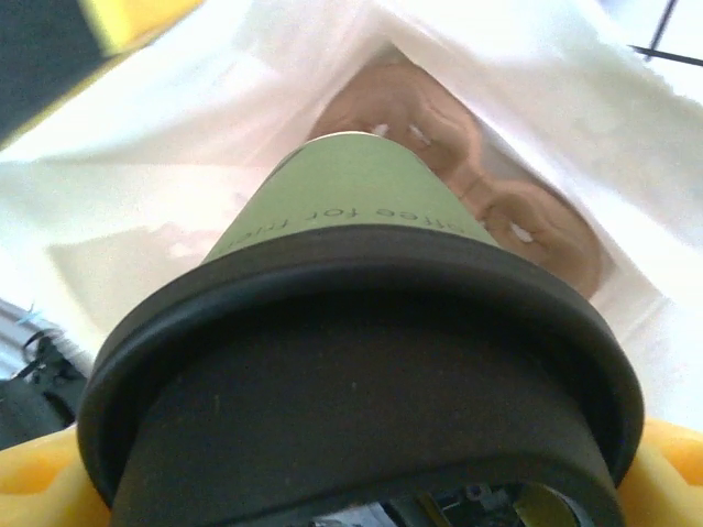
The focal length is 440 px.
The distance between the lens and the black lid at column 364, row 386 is 0.052 meters.
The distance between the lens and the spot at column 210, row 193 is 0.408 meters.
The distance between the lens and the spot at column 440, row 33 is 0.338 meters.
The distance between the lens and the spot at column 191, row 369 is 0.061 meters.
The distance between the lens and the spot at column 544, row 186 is 0.327 meters.
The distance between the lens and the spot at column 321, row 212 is 0.073 meters.
